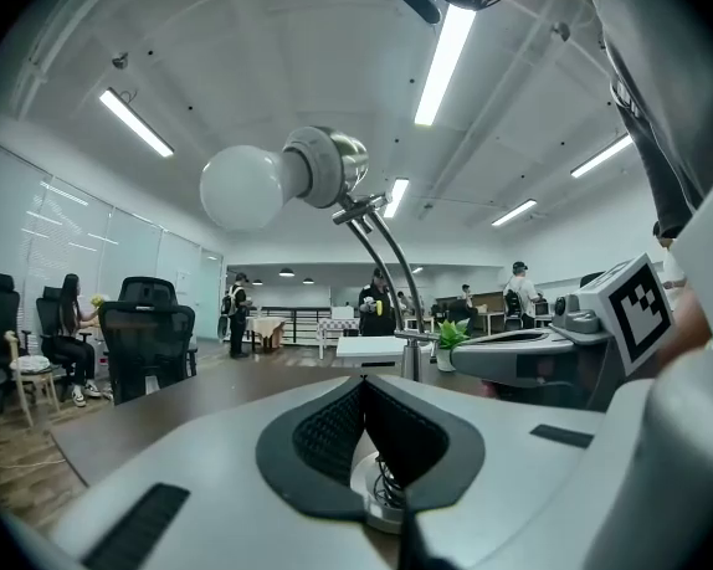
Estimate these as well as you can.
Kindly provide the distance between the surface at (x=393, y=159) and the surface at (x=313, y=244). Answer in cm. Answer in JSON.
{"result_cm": 268}
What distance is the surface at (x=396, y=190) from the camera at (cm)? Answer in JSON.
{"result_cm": 262}
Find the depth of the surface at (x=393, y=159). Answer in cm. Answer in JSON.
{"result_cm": 289}
